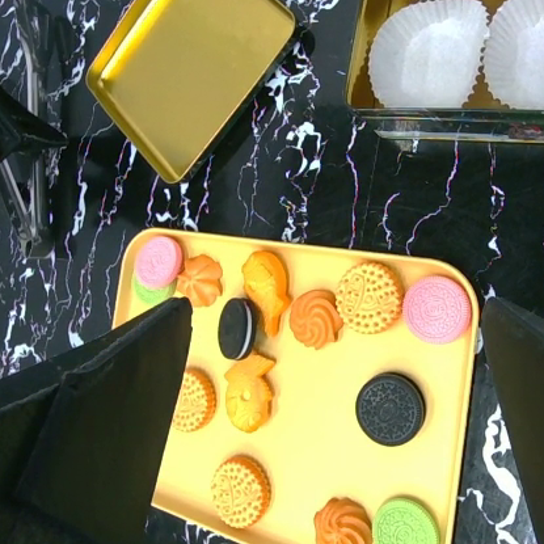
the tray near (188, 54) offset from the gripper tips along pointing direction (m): 0.343
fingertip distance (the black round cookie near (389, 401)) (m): 0.205
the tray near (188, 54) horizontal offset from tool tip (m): 0.134 to the left
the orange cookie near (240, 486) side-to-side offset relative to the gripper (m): 0.072 to the left
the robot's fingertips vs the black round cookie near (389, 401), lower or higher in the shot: higher
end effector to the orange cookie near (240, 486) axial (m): 0.023
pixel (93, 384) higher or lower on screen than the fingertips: lower
